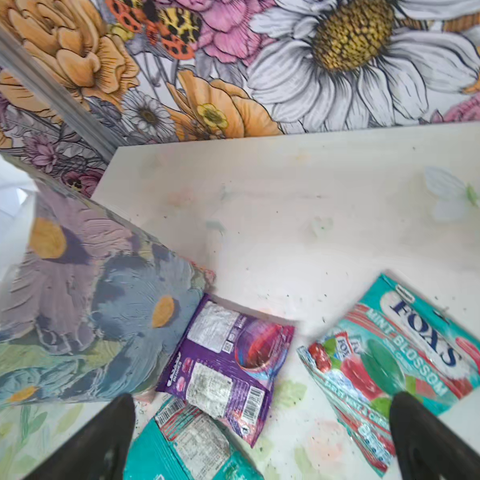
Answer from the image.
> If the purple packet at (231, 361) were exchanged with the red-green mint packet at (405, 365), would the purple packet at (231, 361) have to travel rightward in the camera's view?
yes
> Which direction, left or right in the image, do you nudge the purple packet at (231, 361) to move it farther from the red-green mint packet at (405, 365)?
left
